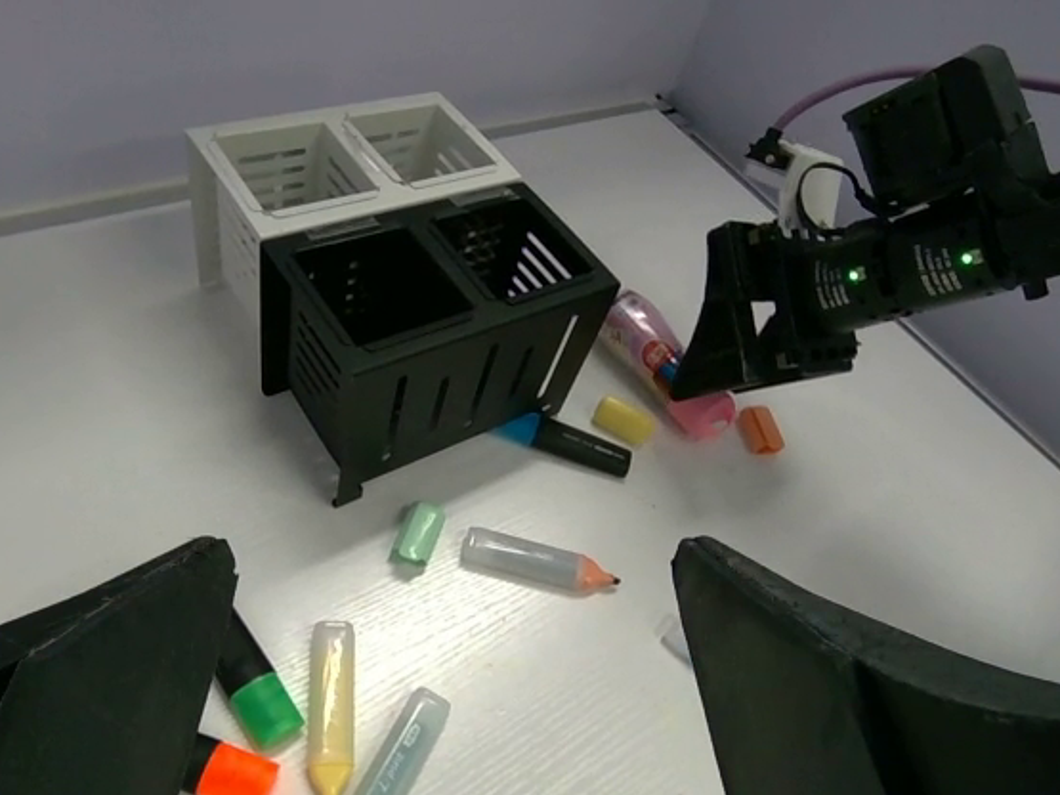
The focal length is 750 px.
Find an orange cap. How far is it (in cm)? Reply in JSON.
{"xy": [239, 778], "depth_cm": 36.1}
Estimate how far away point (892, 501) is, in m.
0.593
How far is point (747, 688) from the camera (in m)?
0.112
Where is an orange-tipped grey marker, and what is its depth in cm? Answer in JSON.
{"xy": [489, 549], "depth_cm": 47.3}
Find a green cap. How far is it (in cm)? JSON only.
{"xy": [260, 706], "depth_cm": 38.1}
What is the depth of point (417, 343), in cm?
39.1
